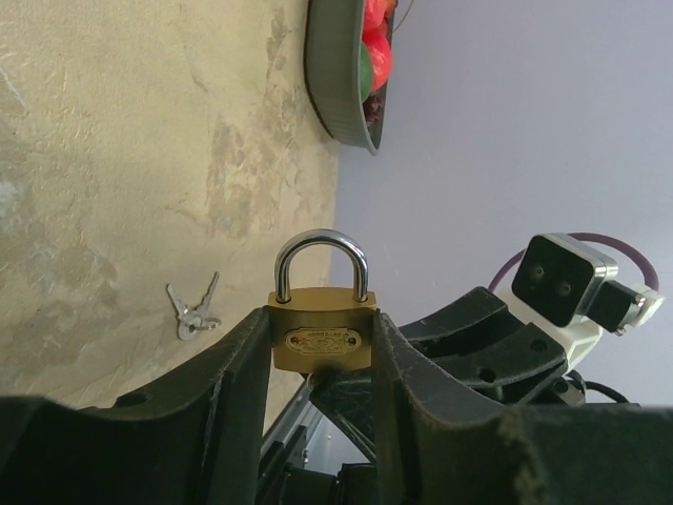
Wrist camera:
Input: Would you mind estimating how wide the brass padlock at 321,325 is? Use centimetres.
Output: 3.6
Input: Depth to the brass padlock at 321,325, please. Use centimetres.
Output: 13.8
